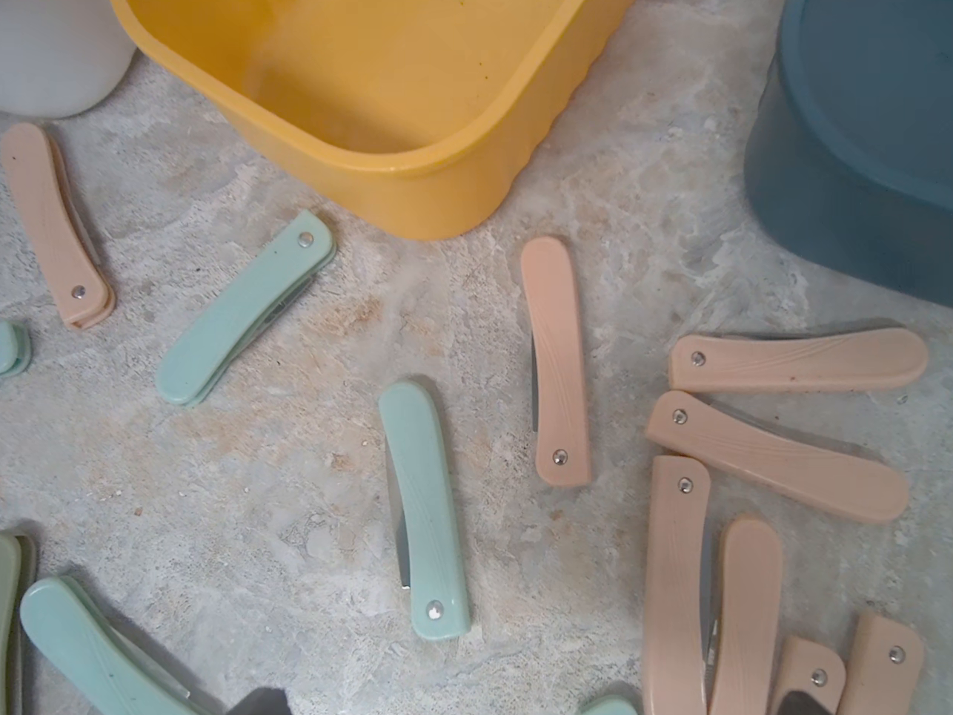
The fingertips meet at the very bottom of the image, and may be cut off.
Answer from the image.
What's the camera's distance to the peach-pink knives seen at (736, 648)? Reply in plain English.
Relative to the camera, the peach-pink knives seen at (736, 648) sit at a depth of 18.5 centimeters.
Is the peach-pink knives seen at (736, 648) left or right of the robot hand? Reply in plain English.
To reach the peach-pink knives seen at (736, 648), the hand has to go right.
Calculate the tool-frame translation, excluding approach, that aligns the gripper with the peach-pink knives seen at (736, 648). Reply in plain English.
Aligning the claw with the peach-pink knives seen at (736, 648) in the gripper frame takes 7.6 centimeters right and 6.4 centimeters down.
